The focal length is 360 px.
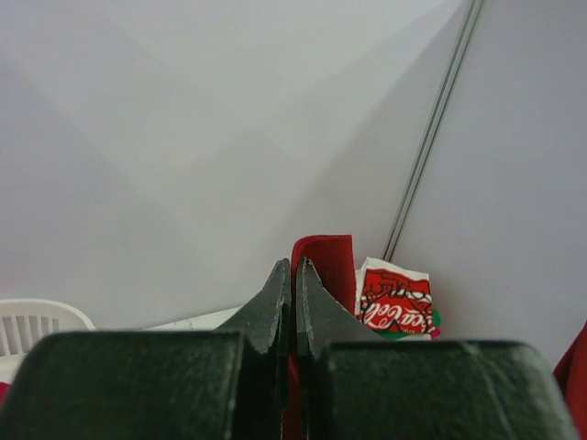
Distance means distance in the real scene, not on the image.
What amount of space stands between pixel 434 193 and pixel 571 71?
432mm

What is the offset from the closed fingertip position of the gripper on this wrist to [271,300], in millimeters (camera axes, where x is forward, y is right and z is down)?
(-52, -6, 3)

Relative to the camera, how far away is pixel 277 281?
11.3cm

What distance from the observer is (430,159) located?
1070mm

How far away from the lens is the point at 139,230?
764 millimetres

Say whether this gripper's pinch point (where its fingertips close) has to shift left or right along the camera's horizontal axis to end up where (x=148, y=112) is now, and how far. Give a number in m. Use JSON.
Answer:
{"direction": "left", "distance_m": 0.275}

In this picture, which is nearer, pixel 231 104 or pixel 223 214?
pixel 231 104

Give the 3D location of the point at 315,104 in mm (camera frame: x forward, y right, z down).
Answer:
(825, 40, -268)

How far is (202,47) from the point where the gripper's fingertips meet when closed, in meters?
0.624

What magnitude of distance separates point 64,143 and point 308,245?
64.0cm

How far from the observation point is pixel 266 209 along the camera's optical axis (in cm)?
90.3

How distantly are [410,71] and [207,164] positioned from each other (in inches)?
22.23

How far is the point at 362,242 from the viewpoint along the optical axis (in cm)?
116.1

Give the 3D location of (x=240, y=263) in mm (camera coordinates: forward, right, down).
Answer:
(951, -153, 111)

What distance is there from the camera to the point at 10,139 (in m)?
0.575

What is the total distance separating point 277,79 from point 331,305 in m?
0.730

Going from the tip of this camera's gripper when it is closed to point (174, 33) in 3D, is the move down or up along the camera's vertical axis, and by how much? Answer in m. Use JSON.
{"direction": "up", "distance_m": 0.343}

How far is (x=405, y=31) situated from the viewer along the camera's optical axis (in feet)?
2.777

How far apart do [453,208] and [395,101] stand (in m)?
0.344

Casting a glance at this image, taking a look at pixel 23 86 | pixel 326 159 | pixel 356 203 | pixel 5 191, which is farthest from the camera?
pixel 356 203

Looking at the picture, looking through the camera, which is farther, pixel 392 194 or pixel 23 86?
pixel 392 194

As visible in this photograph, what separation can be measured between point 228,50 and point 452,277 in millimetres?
839

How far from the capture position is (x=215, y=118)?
0.725 m

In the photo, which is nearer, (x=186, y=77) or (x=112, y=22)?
(x=112, y=22)

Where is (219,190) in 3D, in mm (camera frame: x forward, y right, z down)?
(811, -178, -70)

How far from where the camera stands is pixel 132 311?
33.64 inches

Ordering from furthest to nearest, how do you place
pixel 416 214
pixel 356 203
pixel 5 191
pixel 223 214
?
1. pixel 416 214
2. pixel 356 203
3. pixel 223 214
4. pixel 5 191
